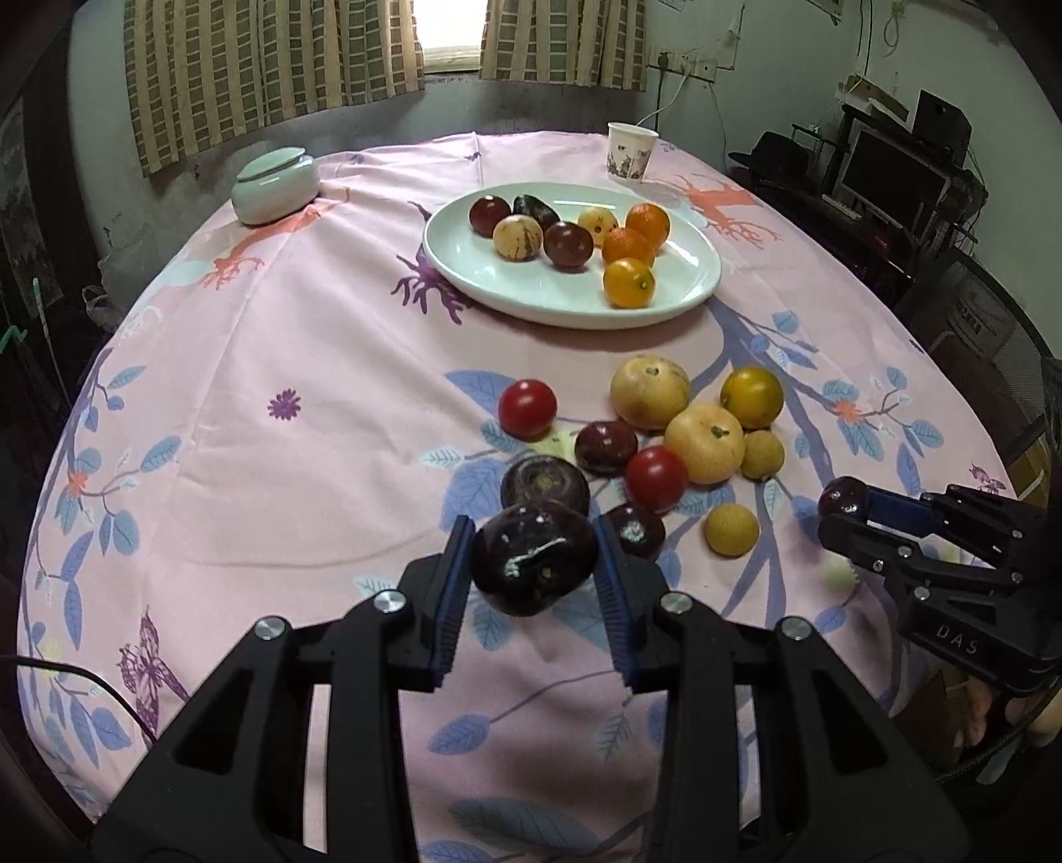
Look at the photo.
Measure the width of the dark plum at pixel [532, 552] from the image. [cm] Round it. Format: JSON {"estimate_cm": 4}
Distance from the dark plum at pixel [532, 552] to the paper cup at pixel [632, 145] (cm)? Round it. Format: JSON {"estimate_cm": 55}
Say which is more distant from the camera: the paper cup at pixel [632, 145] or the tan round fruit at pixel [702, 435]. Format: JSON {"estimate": "paper cup"}
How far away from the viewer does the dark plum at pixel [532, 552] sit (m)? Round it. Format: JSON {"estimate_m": 0.10}
